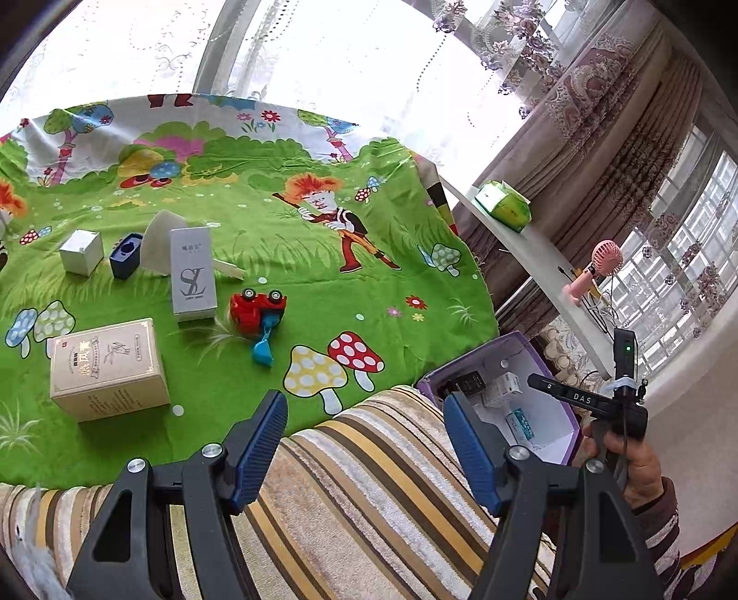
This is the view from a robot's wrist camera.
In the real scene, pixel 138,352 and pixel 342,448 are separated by 16 cm, point to point.
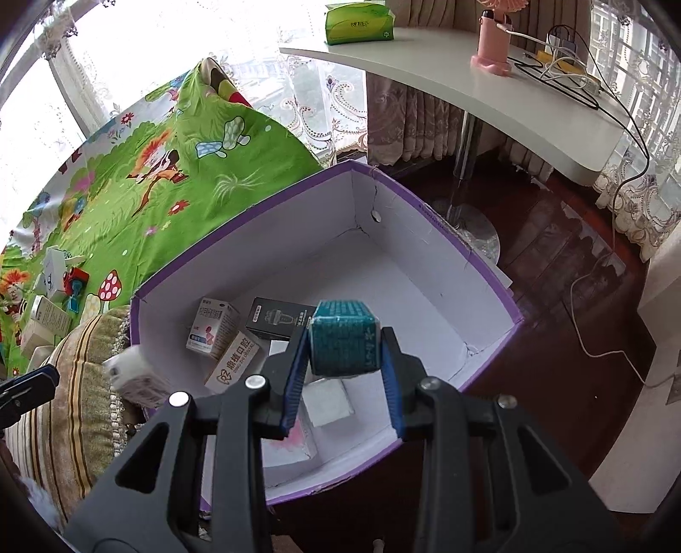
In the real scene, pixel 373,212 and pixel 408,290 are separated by 10 cm, point to point.
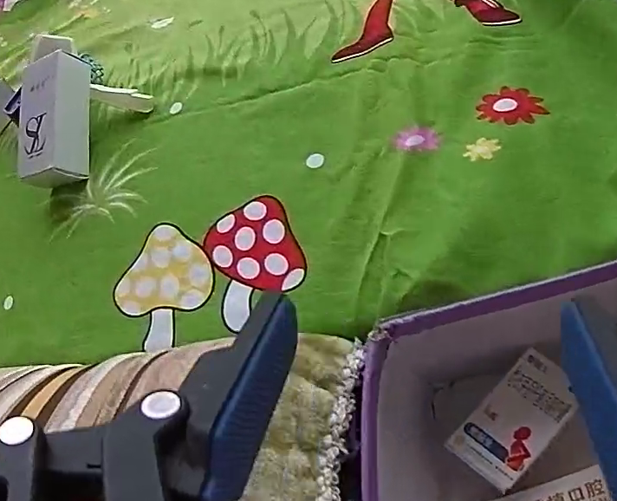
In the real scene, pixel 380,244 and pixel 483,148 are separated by 7 cm, point to point.
